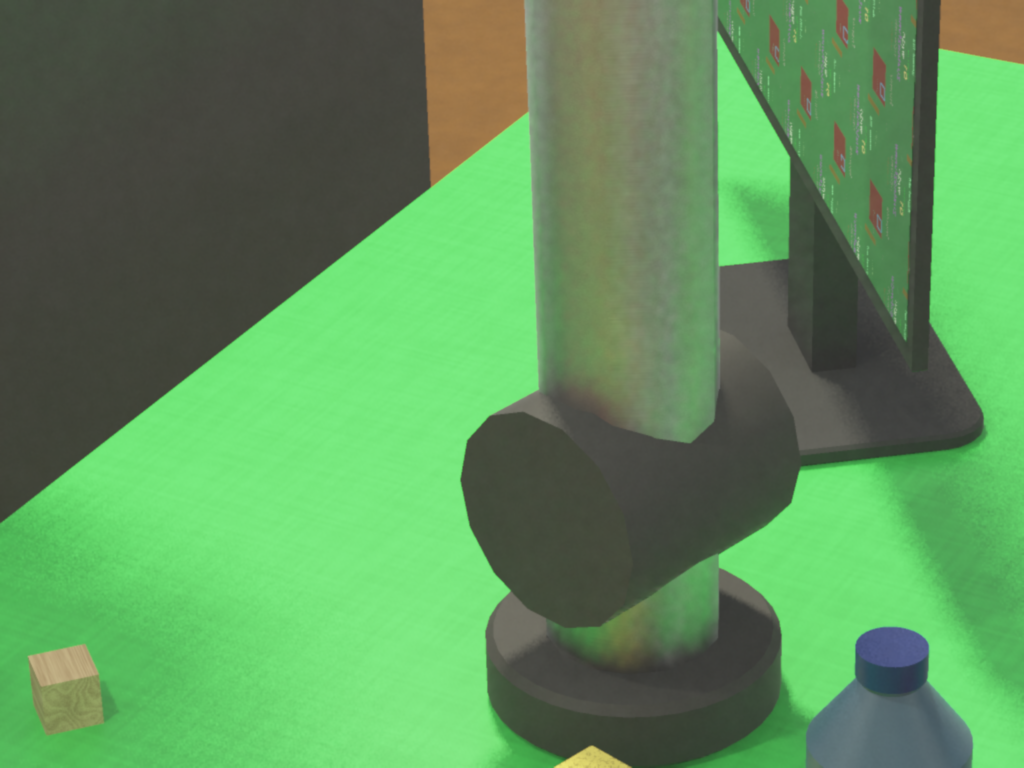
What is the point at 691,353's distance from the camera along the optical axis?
1.522 meters

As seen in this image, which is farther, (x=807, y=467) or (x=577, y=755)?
(x=807, y=467)

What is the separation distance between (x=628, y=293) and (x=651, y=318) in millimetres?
16

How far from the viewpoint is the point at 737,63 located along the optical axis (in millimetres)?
1948

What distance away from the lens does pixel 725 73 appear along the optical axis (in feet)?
7.428

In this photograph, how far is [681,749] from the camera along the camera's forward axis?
158.0 cm

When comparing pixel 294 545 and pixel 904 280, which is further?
pixel 294 545

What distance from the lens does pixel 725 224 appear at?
2071 millimetres

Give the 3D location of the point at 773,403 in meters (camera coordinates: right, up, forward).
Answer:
(0.119, -0.009, 1.577)

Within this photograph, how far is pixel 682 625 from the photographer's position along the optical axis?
1.587m

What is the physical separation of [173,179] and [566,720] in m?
0.774

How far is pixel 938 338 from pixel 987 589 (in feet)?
0.802

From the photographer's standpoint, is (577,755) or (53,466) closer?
(577,755)

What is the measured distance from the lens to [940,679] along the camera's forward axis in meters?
1.643

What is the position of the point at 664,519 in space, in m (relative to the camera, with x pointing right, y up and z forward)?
(0.067, -0.060, 1.529)

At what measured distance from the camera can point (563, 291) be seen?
1.510m

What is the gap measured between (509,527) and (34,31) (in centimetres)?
64.9
